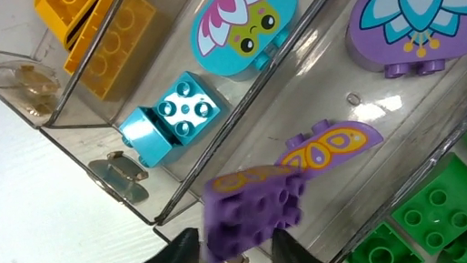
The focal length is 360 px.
The separation between the fingertips and the purple lego at (x=413, y=23) measures 12.8cm.
The separation between the fingertips and the green lego at (x=452, y=200) measures 12.0cm.
